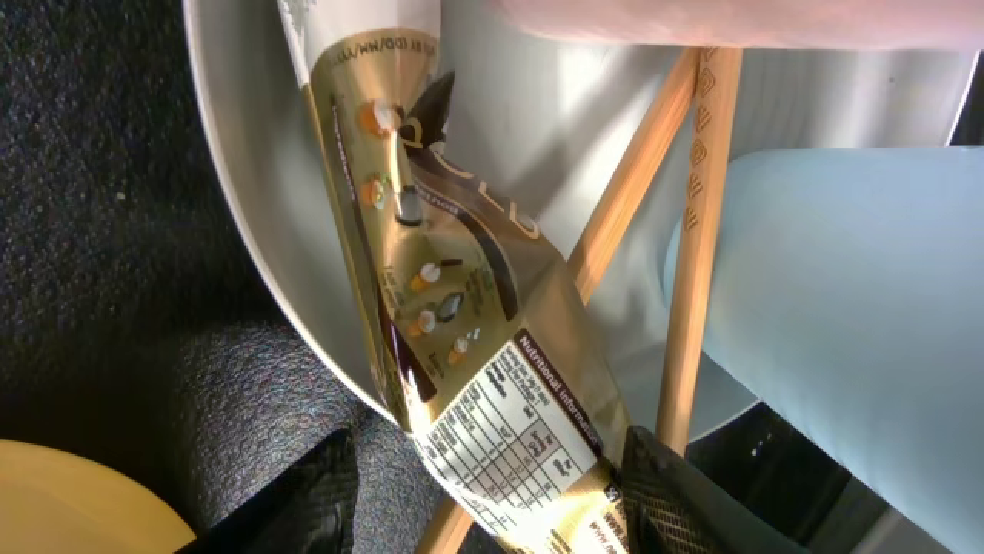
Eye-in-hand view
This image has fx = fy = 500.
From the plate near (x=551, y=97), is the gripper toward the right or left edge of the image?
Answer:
left
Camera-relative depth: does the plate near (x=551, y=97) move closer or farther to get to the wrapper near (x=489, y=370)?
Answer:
closer
